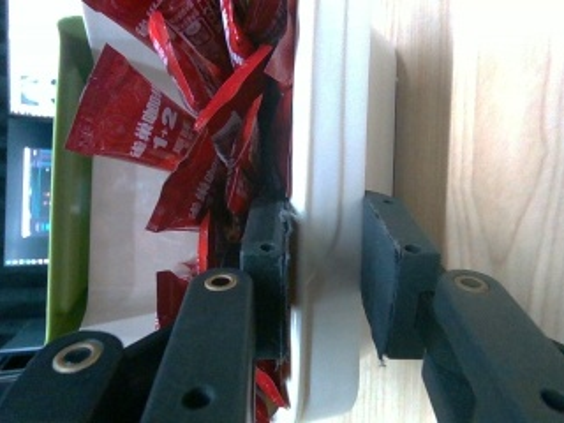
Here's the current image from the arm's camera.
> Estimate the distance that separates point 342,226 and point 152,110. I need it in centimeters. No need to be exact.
7 centimeters.
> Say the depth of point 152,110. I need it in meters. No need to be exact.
0.12 meters.
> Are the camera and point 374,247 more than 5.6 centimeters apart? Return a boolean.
True
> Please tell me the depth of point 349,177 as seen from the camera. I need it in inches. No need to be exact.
4 inches.
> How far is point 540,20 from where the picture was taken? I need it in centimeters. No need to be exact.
10 centimeters.
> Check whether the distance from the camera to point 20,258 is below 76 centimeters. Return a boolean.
False
